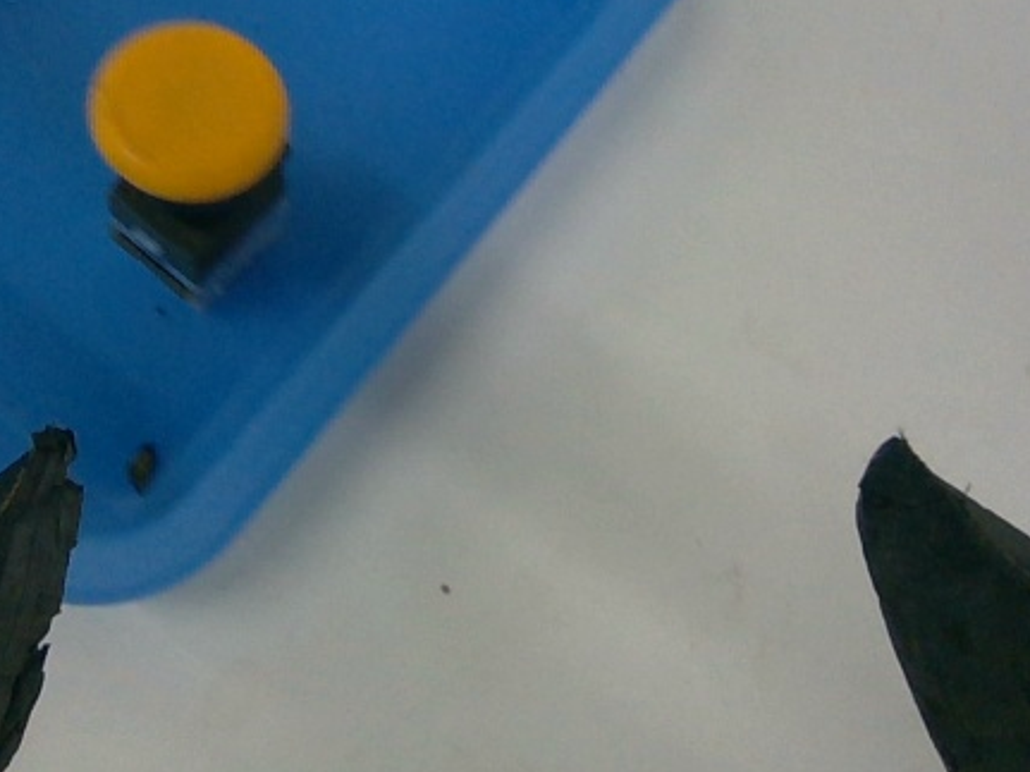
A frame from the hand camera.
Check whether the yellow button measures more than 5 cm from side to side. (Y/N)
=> N
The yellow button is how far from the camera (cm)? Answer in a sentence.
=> I'd say 18.7 cm.
